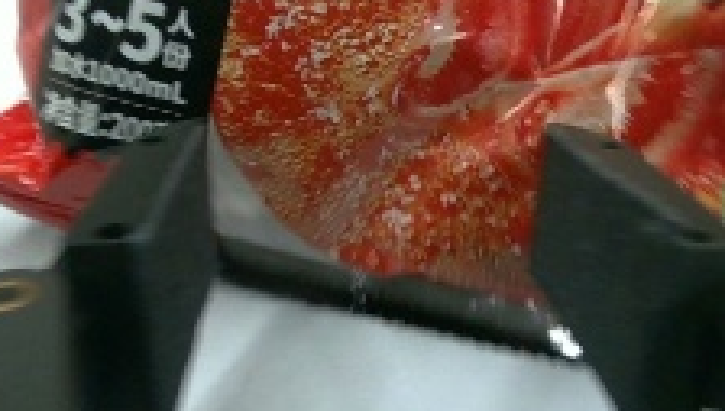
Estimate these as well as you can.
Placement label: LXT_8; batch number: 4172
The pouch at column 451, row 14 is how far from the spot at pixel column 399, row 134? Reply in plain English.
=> Going straight from the spot at pixel column 399, row 134 to the pouch at column 451, row 14 covers 0.9in.
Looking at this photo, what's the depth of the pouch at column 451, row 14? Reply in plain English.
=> The estimated depth of the pouch at column 451, row 14 from the camera is 4.7in.
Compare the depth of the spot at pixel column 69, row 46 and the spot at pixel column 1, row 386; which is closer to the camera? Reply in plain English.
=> Between the spot at pixel column 69, row 46 and the spot at pixel column 1, row 386, the one more in the foreground is the spot at pixel column 1, row 386.
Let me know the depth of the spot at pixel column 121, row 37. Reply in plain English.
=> The camera sees the spot at pixel column 121, row 37 at a depth of 4.6in.
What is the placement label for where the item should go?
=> The placement label is LXT_8.
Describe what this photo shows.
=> A close-up view shows a shiny, mostly red package with a food picture on it and a black area with white Chinese text. Two dark gripper fingers stand on the left and right in front of it. A pale, plain surface lies below.
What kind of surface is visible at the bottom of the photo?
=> A plain, pale whitish surface
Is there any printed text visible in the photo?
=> Yes, there is white printed text on a black area.
